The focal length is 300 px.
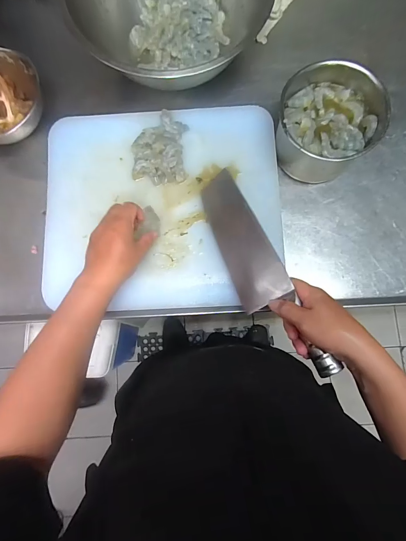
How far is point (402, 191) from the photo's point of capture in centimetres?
52.3

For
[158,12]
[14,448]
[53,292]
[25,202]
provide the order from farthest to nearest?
[25,202] → [158,12] → [53,292] → [14,448]

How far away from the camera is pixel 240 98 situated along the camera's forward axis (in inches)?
22.44

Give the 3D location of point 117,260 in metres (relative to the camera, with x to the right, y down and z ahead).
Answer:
(-0.114, -0.014, 0.404)

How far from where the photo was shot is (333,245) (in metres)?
0.516

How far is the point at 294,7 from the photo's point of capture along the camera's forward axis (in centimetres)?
59.0

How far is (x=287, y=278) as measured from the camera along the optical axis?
0.407 meters

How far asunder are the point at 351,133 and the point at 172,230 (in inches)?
12.52

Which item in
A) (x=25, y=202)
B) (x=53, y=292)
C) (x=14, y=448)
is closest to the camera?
(x=14, y=448)

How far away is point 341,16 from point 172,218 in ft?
1.732

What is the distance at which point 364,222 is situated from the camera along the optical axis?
0.517 m

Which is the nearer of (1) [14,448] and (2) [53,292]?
(1) [14,448]

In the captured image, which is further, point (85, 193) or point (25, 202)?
point (25, 202)

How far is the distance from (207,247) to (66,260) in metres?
0.236

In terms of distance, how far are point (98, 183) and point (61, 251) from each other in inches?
5.09

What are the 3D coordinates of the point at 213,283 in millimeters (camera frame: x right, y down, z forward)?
(16, 20, 483)

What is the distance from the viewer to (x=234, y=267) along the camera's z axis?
1.516 ft

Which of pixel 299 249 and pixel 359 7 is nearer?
pixel 299 249

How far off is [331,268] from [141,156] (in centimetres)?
36.5

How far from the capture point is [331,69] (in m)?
0.469

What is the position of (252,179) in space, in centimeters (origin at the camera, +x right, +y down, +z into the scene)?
(8.1, -15.0, 49.8)

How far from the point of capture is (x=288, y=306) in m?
0.383

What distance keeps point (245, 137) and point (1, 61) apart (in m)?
0.463
